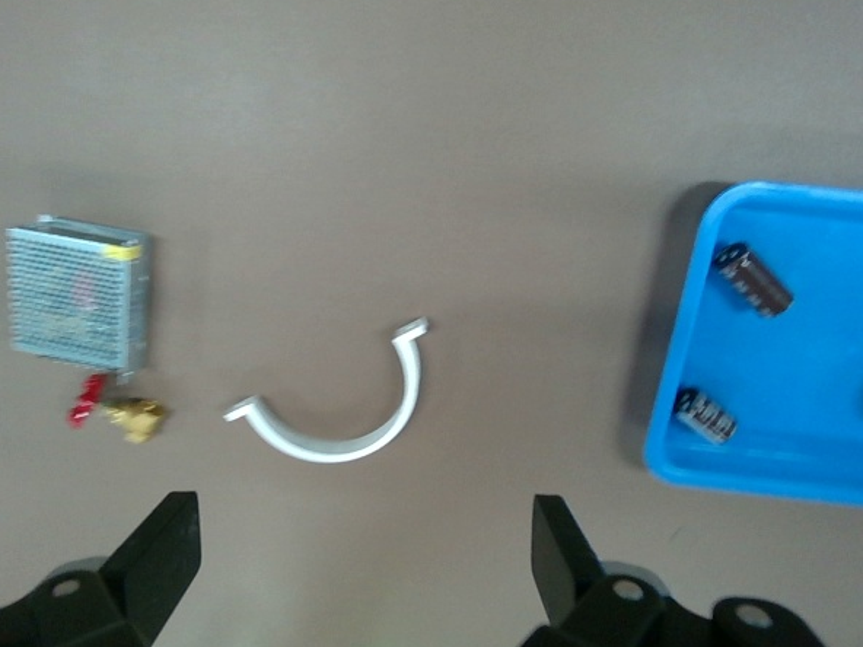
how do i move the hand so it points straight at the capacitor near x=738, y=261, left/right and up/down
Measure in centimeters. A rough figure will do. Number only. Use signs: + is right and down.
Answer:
27, -8
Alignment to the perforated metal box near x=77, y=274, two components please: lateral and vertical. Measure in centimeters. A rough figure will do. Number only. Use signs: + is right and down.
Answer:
-26, -7
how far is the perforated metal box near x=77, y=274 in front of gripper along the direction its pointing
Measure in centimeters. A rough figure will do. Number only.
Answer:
31
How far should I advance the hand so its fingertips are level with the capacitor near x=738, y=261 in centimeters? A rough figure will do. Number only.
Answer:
28
